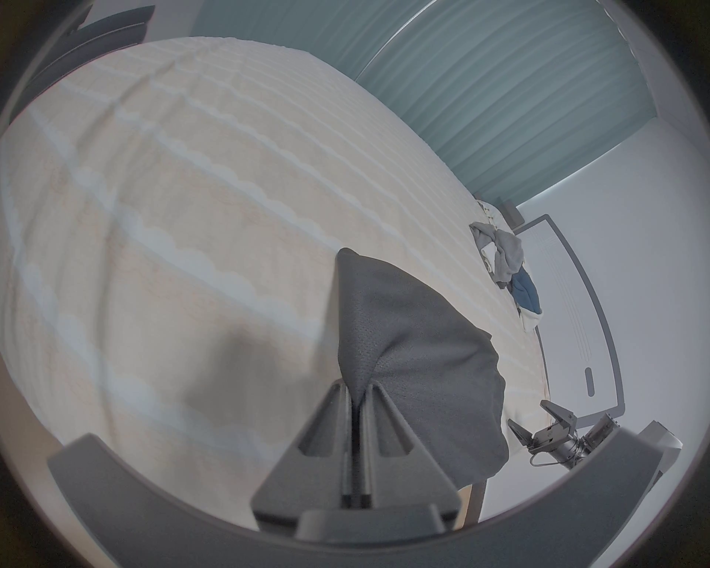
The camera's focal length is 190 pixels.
(1) How far from the point at (214, 280) is the point at (499, 331) (cm)? Answer in a sentence.
Solution: Taking depth into account, the point at (499, 331) and the point at (214, 280) are 52.6 centimeters apart.
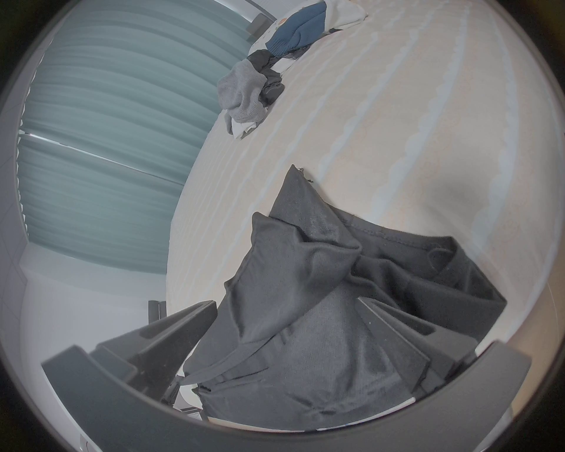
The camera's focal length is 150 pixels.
(2) How far from the point at (364, 139) is the point at (310, 302) (cm)? Answer in a sentence.
Solution: Taking depth into account, the point at (310, 302) and the point at (364, 139) are 16.5 centimeters apart.
